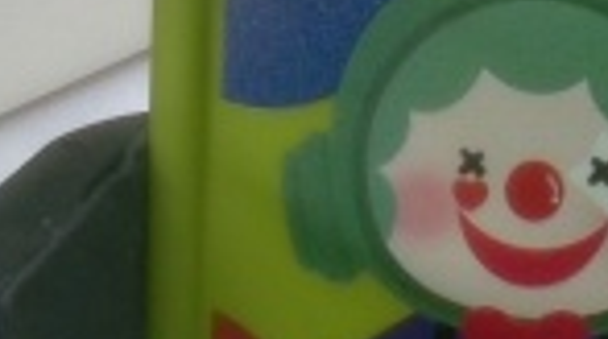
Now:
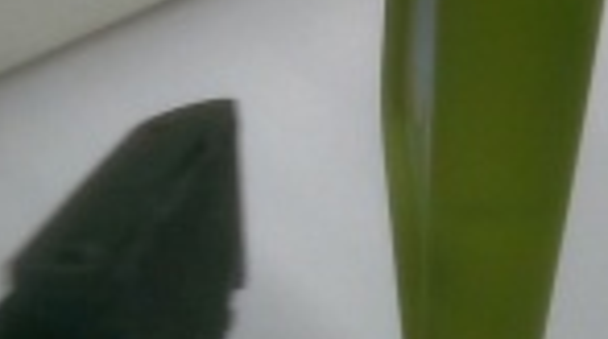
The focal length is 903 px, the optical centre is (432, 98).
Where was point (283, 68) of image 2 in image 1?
hidden
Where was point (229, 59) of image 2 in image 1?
hidden
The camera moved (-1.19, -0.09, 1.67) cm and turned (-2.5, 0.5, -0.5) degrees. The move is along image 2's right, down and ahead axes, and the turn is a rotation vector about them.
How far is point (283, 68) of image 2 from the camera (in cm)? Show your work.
In image 1: hidden, so can't triangulate
Depth by eye ≈ 30.0 cm
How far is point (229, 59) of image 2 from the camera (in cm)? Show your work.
In image 1: hidden, so can't triangulate
Depth by eye ≈ 30.5 cm
